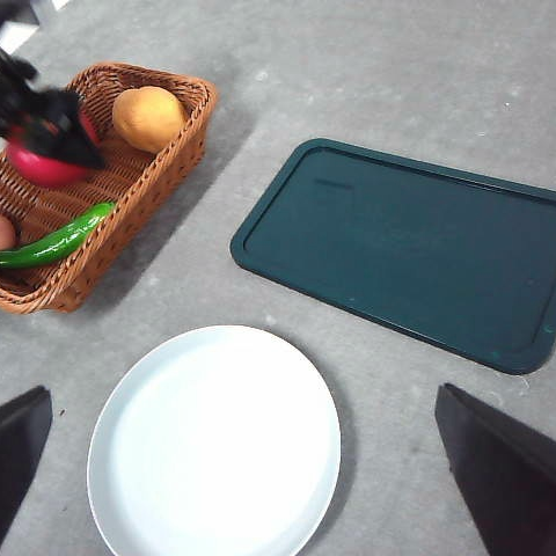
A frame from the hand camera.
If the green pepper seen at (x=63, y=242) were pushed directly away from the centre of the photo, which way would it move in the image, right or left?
Left.
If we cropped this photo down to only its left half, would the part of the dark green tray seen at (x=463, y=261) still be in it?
No.
